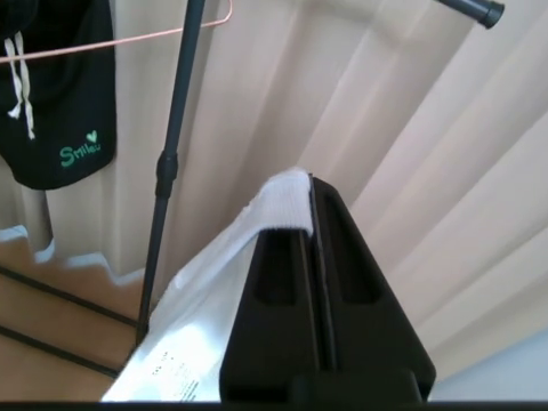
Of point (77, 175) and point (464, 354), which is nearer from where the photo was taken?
point (77, 175)

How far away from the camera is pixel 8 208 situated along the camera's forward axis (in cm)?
120.6

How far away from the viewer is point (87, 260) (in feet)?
4.312

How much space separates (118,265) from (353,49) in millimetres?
1013

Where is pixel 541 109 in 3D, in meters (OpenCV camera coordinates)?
(0.427, -0.154, 0.585)

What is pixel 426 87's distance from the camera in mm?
607

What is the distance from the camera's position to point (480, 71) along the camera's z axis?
57.1cm

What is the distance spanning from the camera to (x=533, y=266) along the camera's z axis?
794 millimetres

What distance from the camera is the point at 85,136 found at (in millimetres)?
776

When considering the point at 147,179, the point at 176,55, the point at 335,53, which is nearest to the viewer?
the point at 335,53

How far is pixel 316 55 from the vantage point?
0.638 meters

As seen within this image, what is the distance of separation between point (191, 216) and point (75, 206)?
0.381 metres

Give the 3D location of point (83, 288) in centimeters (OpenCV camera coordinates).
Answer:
(-64.7, 28.2, 126.0)

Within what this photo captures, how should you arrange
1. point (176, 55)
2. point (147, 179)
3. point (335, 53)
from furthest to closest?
point (147, 179)
point (176, 55)
point (335, 53)

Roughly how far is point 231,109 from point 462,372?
3.411 ft

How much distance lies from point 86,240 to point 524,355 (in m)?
1.345

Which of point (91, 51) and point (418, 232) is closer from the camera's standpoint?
point (91, 51)

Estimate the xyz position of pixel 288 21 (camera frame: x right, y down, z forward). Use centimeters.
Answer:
(2.5, -32.2, 64.8)

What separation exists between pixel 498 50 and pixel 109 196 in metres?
0.962

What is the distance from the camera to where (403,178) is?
73.5cm

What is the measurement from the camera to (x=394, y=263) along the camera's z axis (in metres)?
0.903

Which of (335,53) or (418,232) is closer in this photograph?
(335,53)

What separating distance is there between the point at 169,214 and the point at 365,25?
665 mm
